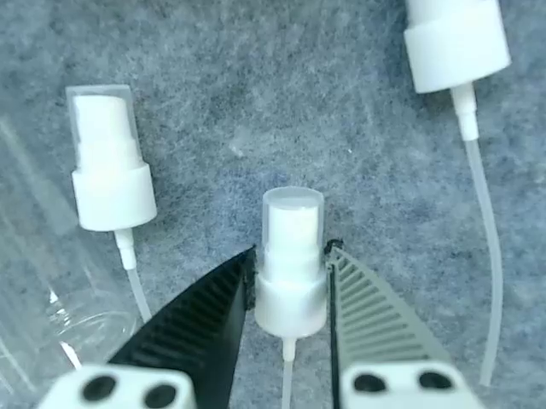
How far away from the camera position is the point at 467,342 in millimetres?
144

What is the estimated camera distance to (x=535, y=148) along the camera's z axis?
11.7 centimetres

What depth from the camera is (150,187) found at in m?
0.119

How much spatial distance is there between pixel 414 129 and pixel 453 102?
0.013 meters

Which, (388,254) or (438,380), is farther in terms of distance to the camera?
(388,254)

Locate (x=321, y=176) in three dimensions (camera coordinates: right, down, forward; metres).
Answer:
(0.016, -0.009, 0.125)

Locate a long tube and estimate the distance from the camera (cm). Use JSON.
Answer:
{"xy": [456, 47], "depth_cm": 9.3}

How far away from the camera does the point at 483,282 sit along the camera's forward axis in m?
0.134

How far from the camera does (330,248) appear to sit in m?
0.127

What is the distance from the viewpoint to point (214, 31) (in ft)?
0.363

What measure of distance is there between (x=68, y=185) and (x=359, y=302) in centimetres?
10.2

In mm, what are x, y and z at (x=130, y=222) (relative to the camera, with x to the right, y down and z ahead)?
(-42, 5, 114)

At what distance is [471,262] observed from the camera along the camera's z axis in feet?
0.431

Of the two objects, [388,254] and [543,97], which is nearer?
[543,97]

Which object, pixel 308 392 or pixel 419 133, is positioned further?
pixel 308 392

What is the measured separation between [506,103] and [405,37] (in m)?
0.038

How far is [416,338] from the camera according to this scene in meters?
0.087

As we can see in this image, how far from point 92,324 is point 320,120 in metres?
0.117
